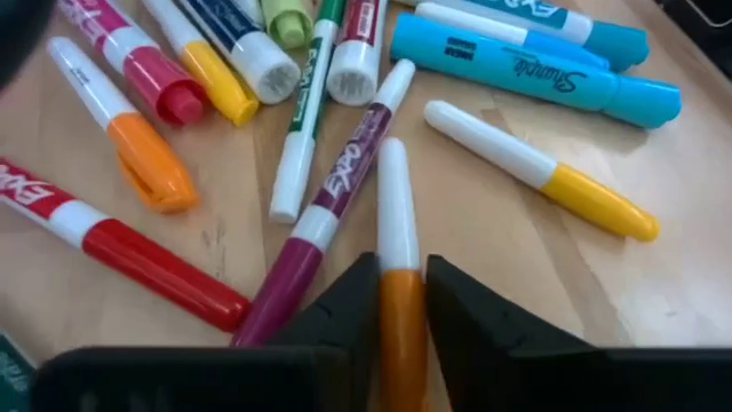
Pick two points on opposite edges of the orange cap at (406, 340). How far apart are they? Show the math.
Physical size: about 1.1 cm
Endpoints: (381, 341), (426, 340)
Size in pixels = sqrt((426 - 381)^2 + (341 - 340)^2) = 45 px
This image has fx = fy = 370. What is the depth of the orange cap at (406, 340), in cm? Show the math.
Distance = focal length * physical size / size in pixels = 370 * 1.1 / 45 = 9.0 cm
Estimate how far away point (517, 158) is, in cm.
13.1
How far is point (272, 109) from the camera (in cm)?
13.6
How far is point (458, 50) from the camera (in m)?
0.149
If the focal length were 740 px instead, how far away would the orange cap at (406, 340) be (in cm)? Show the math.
Distance = focal length * physical size / size in pixels = 740 * 1.1 / 45 = 18.1 cm
